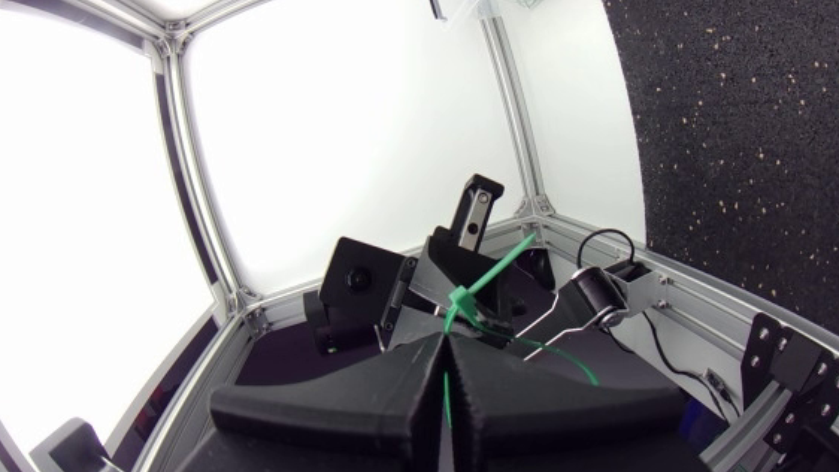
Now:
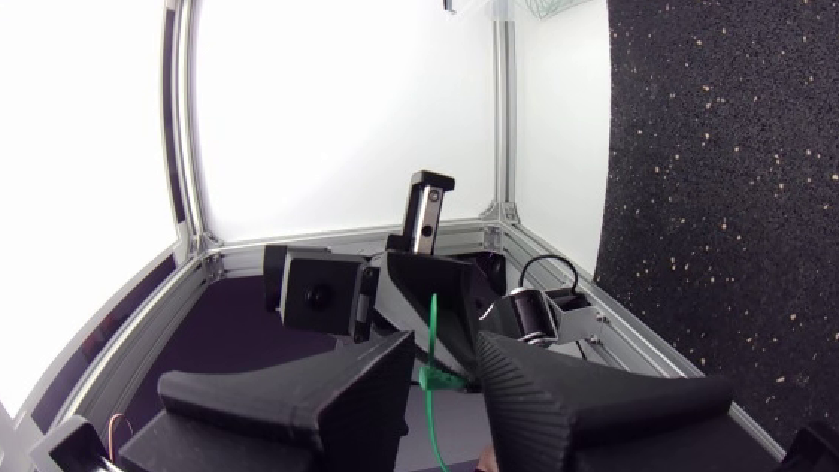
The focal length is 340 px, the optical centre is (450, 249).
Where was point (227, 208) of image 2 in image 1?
[259, 260]
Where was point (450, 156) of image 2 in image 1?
[472, 162]
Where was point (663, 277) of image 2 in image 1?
[716, 222]
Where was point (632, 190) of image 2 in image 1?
[664, 147]
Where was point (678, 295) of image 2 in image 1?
[735, 235]
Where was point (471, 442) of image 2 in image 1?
hidden
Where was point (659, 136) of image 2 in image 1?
[678, 88]
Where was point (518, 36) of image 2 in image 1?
[510, 30]
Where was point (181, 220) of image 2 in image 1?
[214, 281]
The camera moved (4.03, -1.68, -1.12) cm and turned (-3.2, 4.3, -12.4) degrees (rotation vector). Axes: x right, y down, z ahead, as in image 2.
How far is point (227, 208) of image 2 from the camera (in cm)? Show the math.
Same point in image 1: (259, 260)
Lens distortion: too large to triangulate
Depth by eye ~ 68.0 cm
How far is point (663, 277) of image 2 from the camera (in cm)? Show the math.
Same point in image 1: (716, 222)
Lens distortion: too large to triangulate
Depth by eye ~ 34.5 cm
